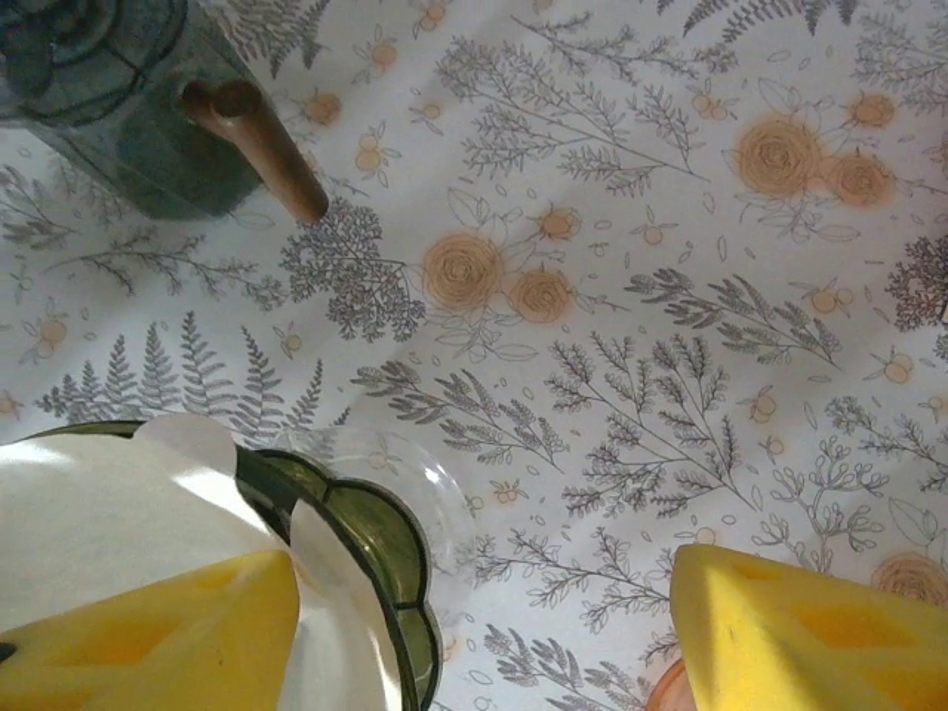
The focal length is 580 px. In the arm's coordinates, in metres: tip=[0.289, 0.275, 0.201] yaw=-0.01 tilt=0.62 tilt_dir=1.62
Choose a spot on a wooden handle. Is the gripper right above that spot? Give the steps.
Wooden handle: pixel (234, 111)
Going straight down, the gripper lands at: (497, 500)
Offset right in the picture ≈ -0.090 m
Offset up in the picture ≈ 0.143 m
Picture right, in the arm's axes = (cos(yaw), sin(yaw)) = (cos(-0.01), sin(-0.01)) = (1.000, -0.010)
Picture up, in the arm's axes = (-sin(yaw), cos(yaw)) = (0.010, 1.000)
Move = offset right × picture right + offset up × picture up = -0.090 × (1.000, -0.010) + 0.143 × (0.010, 1.000) = (-0.089, 0.144) m
New position = tip + move = (0.289, 0.275) + (-0.089, 0.144) = (0.200, 0.419) m
Length of the move = √((-0.089)² + 0.144²) = 0.169 m
Lined up (within 0.02 m)? 0.169 ≥ 0.02, so no
